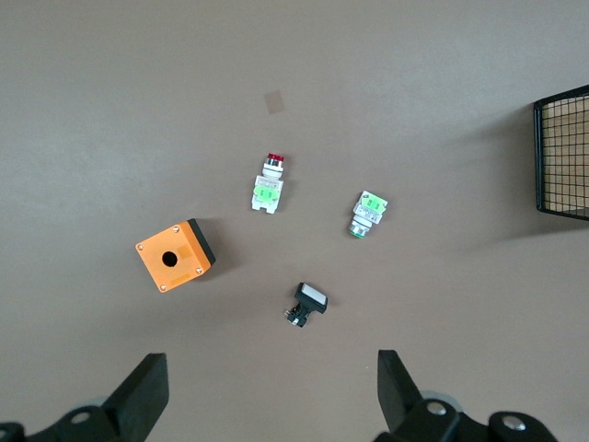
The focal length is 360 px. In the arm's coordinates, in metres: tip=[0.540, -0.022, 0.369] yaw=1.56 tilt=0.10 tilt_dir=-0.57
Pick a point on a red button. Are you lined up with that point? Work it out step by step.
Red button: pixel (269, 180)
Spot straight below the gripper: (303, 223)
Offset right in the picture ~ -0.048 m
Offset up in the picture ~ 0.064 m
Picture right, in the arm's axes = (cos(yaw), sin(yaw)) = (cos(1.56), sin(1.56)) = (0.011, 1.000)
Picture up, in the arm's axes = (-sin(yaw), cos(yaw)) = (-1.000, 0.011)
Move = offset right * picture right + offset up * picture up = -0.048 * (0.011, 1.000) + 0.064 * (-1.000, 0.011) = (-0.065, -0.047) m
Target = tip + move = (0.540, -0.022) + (-0.065, -0.047) = (0.475, -0.069) m
Distance to move = sqrt((-0.065)**2 + (-0.047)**2) = 0.080 m
Lined up (within 0.02 m)? 0.080 >= 0.02, so no
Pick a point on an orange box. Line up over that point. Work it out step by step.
Orange box: pixel (176, 257)
Spot straight below the gripper: (303, 223)
Offset right in the picture ~ -0.177 m
Offset up in the picture ~ -0.037 m
Picture right, in the arm's axes = (cos(yaw), sin(yaw)) = (cos(1.56), sin(1.56)) = (0.011, 1.000)
Picture up, in the arm's axes = (-sin(yaw), cos(yaw)) = (-1.000, 0.011)
Move = offset right * picture right + offset up * picture up = -0.177 * (0.011, 1.000) + (-0.037) * (-1.000, 0.011) = (0.035, -0.177) m
Target = tip + move = (0.540, -0.022) + (0.035, -0.177) = (0.575, -0.199) m
Distance to move = sqrt(0.035**2 + (-0.177)**2) = 0.180 m
Lined up already (within 0.02 m)? 0.180 >= 0.02, so no
